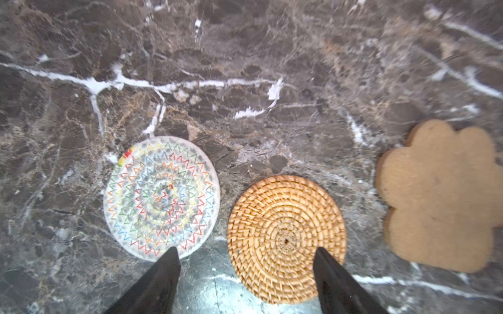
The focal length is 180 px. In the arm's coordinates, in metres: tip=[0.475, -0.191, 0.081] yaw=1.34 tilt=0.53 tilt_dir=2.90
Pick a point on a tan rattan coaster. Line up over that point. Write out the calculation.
Tan rattan coaster: at (285, 219)
Spot straight below the gripper: (242, 222)
Offset right in the image ~ 0.039 m
Offset up in the image ~ 0.002 m
Image right, in the arm's axes = (cos(yaw), sin(yaw)) = (cos(1.34), sin(1.34)) = (0.229, 0.973)
Image up, in the arm's axes = (-sin(yaw), cos(yaw)) = (-0.973, 0.229)
Move = offset right * image right + offset up * image up = 0.039 * (0.229, 0.973) + 0.002 * (-0.973, 0.229) = (0.007, 0.038) m
New position = tip + move = (0.475, -0.191) + (0.007, 0.038) = (0.482, -0.153) m
Distance to move = sqrt(0.007**2 + 0.038**2) = 0.039 m
Lined up before moving (within 0.02 m)? 0.039 >= 0.02, so no
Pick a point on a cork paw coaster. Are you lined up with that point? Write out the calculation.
Cork paw coaster: at (439, 178)
Spot straight below the gripper: (242, 222)
Offset right in the image ~ 0.175 m
Offset up in the image ~ 0.037 m
Image right, in the arm's axes = (cos(yaw), sin(yaw)) = (cos(1.34), sin(1.34)) = (0.229, 0.973)
Image up, in the arm's axes = (-sin(yaw), cos(yaw)) = (-0.973, 0.229)
Move = offset right * image right + offset up * image up = 0.175 * (0.229, 0.973) + 0.037 * (-0.973, 0.229) = (0.004, 0.179) m
New position = tip + move = (0.475, -0.191) + (0.004, 0.179) = (0.479, -0.012) m
Distance to move = sqrt(0.004**2 + 0.179**2) = 0.179 m
Lined up (within 0.02 m)? 0.179 >= 0.02, so no
